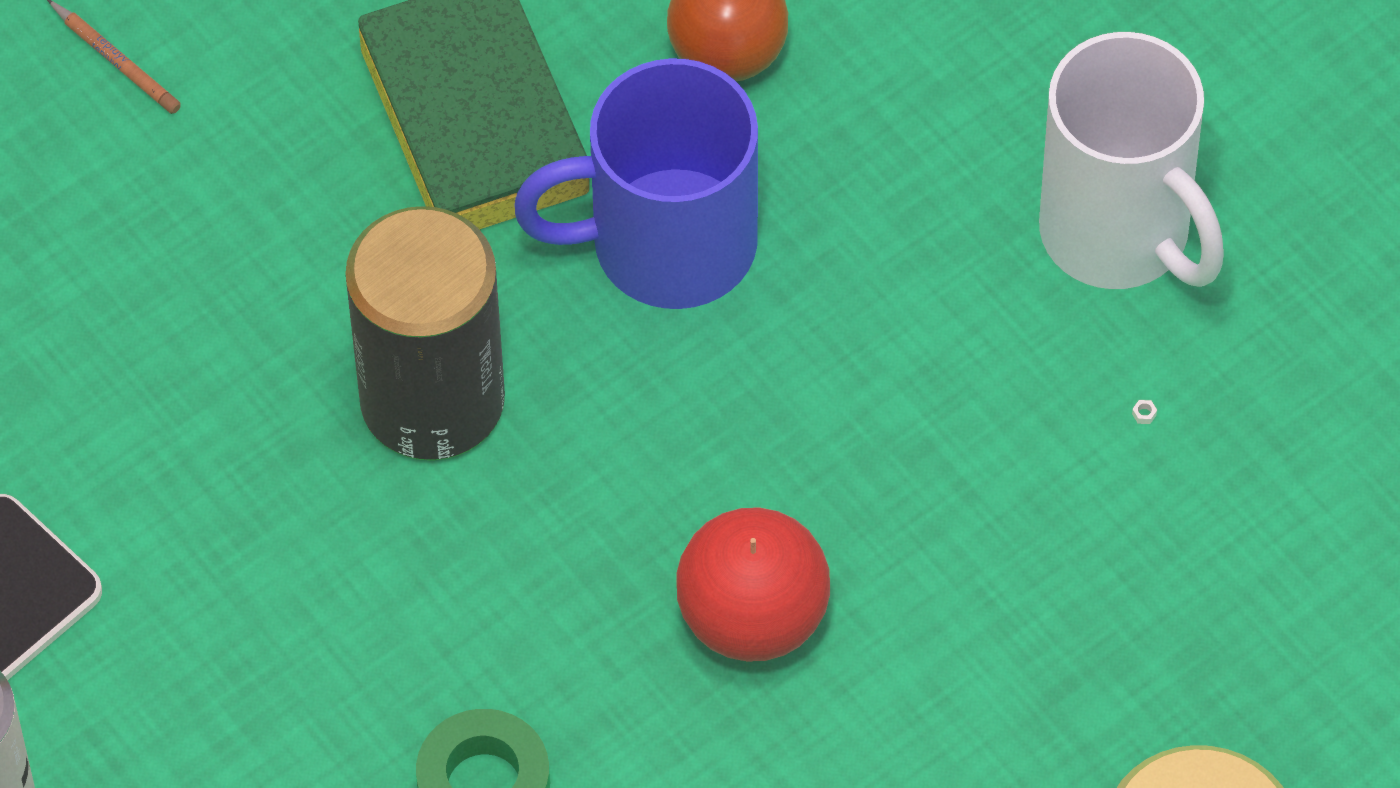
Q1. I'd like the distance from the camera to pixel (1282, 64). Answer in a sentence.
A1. The camera is 2.96 m from pixel (1282, 64).

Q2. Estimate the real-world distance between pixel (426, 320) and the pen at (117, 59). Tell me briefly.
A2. Close to 0.28 m.

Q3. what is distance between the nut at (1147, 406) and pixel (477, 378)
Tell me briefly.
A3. About 0.31 m apart.

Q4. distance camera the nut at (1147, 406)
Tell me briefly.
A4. Depth: 2.87 m.

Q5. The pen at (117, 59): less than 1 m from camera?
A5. no

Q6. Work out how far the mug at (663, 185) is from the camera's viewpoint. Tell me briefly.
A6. Close to 2.93 m.

